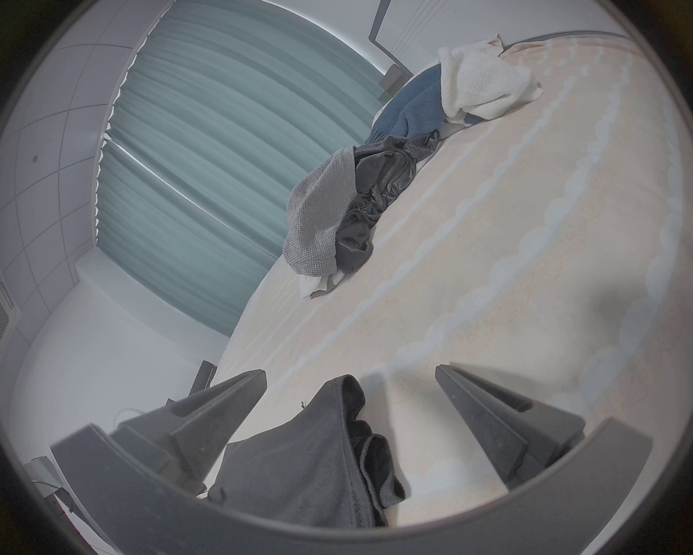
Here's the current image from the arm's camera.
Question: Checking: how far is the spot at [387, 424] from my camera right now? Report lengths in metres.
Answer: Approximately 0.101 m.

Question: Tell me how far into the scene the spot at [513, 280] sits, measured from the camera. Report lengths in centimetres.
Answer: That's 8.8 cm.

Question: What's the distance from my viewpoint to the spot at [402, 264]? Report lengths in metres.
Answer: Roughly 0.182 m from the viewpoint.

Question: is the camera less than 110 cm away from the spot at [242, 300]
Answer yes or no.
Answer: no

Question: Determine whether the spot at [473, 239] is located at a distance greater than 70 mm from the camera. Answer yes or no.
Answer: yes

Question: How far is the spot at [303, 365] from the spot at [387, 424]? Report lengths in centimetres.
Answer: Straight line: 15.0 cm.

